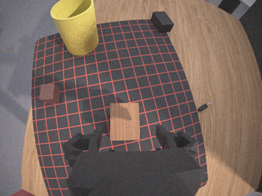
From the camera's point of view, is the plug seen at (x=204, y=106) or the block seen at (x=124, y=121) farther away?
That's the plug.
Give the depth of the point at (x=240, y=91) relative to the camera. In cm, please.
About 29.1 cm.
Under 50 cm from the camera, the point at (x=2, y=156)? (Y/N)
N
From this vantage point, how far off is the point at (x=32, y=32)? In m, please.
The point at (x=32, y=32) sits about 1.117 m away.
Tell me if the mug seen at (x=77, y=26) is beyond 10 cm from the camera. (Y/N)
Y
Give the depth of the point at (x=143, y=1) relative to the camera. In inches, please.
I'd say 12.9 in.
